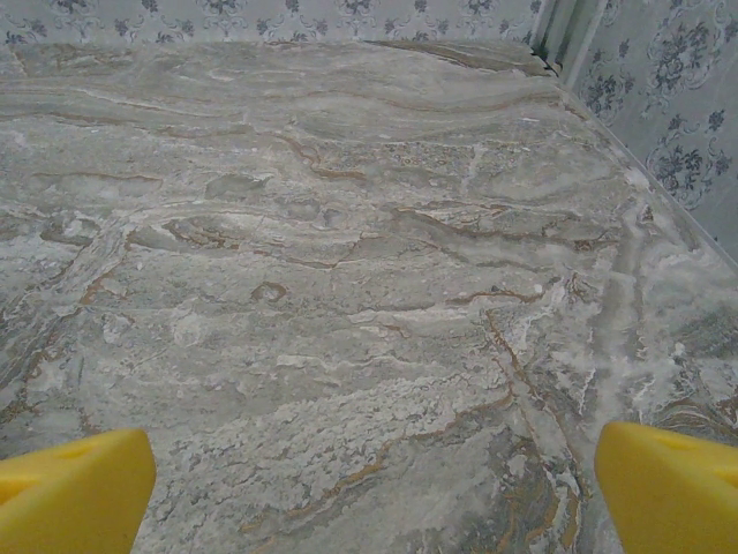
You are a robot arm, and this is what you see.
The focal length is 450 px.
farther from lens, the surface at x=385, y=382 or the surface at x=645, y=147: surface at x=645, y=147
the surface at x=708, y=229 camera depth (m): 0.324
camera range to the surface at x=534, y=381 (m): 0.180
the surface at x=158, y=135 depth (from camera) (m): 0.271
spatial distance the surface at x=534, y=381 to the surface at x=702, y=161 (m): 0.260
